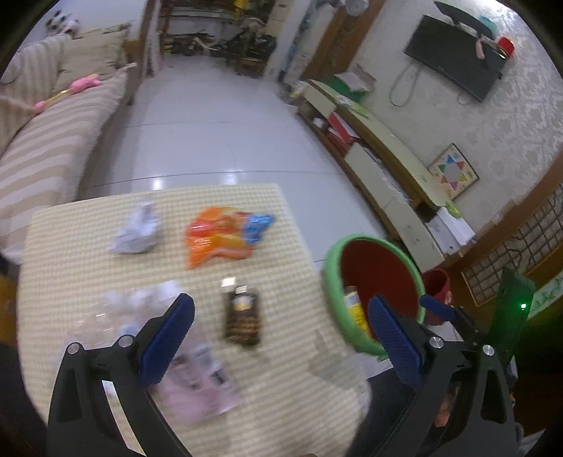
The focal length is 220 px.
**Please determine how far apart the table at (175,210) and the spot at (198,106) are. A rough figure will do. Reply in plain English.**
roughly 1586 millimeters

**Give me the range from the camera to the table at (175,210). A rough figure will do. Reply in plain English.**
It's roughly 336 millimeters from the lens.

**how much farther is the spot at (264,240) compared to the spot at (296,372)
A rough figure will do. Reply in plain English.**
Just about 110 millimeters.

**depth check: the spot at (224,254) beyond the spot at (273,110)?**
No

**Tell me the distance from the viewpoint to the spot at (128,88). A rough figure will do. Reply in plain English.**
932 millimeters.

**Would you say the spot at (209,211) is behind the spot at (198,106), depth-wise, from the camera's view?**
No

